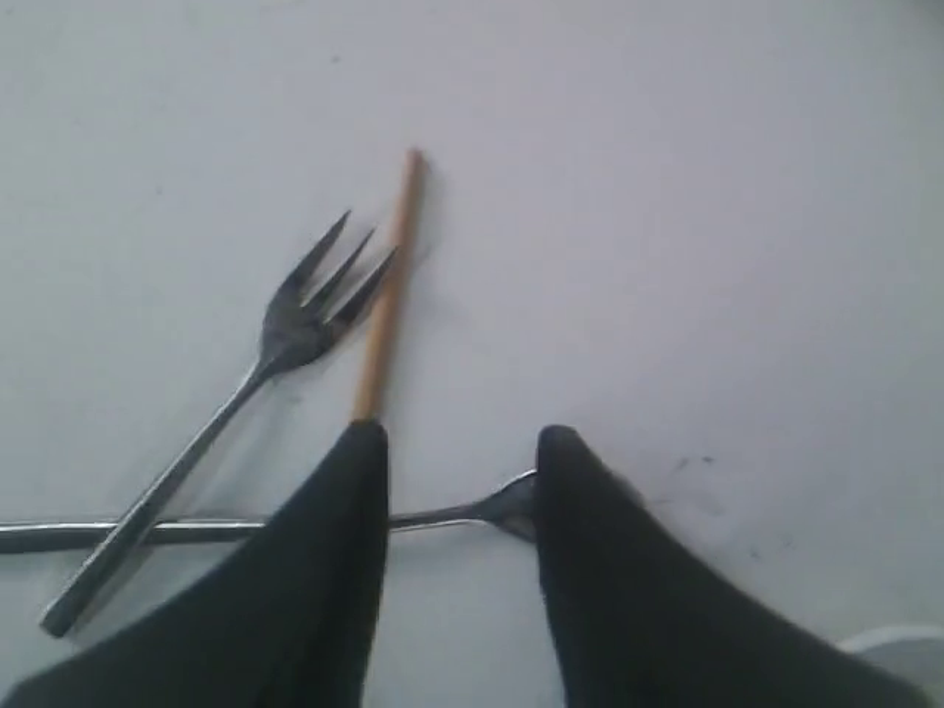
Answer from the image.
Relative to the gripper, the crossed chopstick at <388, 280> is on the left.
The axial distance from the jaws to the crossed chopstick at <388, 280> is 11.5 centimeters.
